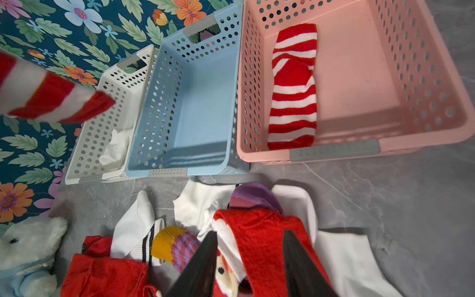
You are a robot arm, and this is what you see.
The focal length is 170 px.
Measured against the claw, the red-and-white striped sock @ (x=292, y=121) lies right.
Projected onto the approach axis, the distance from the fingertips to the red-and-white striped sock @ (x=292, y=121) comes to 0.19 m.
